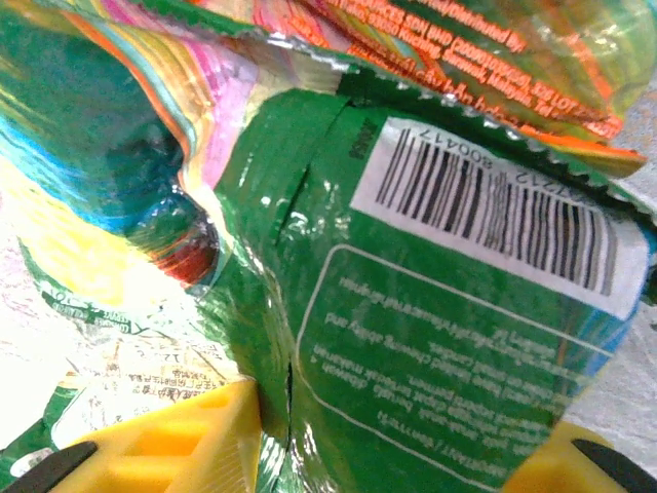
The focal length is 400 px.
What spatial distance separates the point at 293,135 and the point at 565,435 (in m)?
0.064

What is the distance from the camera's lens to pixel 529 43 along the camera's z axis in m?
0.060

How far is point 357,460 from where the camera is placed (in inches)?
2.36

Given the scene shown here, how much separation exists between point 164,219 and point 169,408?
1.47 inches

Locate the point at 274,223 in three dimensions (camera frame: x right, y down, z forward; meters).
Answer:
(-0.008, -0.003, 0.058)

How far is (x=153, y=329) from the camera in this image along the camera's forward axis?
0.376 ft

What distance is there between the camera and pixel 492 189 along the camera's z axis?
2.18 inches

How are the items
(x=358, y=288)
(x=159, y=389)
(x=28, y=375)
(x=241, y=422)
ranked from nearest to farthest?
1. (x=358, y=288)
2. (x=241, y=422)
3. (x=159, y=389)
4. (x=28, y=375)

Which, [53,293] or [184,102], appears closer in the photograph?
[184,102]

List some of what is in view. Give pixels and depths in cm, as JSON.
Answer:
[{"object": "orange packet", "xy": [462, 51], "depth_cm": 6.2}, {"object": "creased green packet", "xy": [440, 350], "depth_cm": 5.2}]

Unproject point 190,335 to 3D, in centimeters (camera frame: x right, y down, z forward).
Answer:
(-3.8, 2.4, 10.8)

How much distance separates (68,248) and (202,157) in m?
0.075

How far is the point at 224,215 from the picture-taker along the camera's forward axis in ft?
0.214

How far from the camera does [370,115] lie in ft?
0.192

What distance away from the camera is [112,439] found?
6.5 cm

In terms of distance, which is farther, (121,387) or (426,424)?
(121,387)

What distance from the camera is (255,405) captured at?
0.085m
